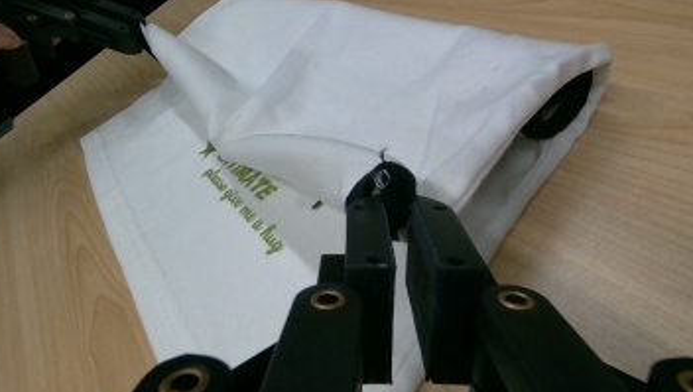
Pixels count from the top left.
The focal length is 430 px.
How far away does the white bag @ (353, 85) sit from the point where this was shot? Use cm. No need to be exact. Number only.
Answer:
22
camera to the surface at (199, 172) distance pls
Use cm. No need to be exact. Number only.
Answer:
26
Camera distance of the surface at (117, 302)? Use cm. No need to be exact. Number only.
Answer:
22
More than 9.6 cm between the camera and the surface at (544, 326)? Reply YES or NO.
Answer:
NO.
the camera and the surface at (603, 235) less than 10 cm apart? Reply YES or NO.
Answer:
NO.
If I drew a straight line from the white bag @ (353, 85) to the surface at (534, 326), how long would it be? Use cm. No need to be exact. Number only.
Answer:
18
